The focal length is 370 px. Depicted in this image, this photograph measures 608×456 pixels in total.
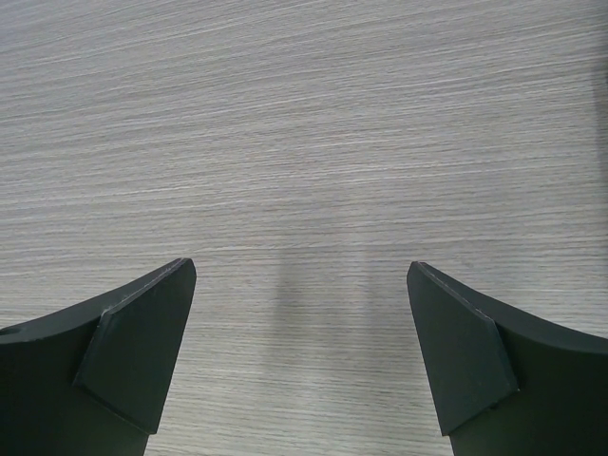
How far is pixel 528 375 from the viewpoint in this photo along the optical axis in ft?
0.231

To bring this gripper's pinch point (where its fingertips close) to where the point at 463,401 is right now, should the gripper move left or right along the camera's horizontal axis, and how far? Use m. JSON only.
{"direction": "right", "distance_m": 0.045}

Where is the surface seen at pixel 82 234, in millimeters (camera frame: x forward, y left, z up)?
(309, 187, -6)

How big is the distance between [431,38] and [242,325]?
251 millimetres

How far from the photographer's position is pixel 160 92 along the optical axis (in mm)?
334

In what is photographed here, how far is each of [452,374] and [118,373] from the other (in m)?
0.090

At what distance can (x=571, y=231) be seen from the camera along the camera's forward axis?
0.703 ft

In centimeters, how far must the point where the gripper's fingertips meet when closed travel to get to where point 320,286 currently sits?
9.7

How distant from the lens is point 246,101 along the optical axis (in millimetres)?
305

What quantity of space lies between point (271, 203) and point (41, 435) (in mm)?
211

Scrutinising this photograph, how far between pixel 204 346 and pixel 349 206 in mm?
136

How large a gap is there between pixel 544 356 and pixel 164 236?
0.268 metres

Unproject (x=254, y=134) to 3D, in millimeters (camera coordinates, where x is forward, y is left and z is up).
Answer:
(293, 40, 73)

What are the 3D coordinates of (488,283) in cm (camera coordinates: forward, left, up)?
(21.8, -10.8, -3.3)

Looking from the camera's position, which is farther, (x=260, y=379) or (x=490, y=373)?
(x=260, y=379)

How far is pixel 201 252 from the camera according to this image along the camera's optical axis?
274 mm

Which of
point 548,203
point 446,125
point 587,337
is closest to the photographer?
point 587,337

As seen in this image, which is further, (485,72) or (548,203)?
(485,72)

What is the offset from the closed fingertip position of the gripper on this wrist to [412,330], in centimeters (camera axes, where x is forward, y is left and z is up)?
(7.2, -6.7, -4.3)

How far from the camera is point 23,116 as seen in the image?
376 mm

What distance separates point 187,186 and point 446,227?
19.5 cm

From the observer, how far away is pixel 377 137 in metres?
0.265

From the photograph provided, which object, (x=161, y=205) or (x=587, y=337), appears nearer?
(x=587, y=337)

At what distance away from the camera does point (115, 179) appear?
1.041 ft

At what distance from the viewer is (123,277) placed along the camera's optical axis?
0.934 feet

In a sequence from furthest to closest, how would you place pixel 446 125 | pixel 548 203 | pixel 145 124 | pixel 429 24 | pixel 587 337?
pixel 145 124
pixel 429 24
pixel 446 125
pixel 548 203
pixel 587 337

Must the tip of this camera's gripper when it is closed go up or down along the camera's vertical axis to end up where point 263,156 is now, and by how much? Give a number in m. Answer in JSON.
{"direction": "up", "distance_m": 0.072}
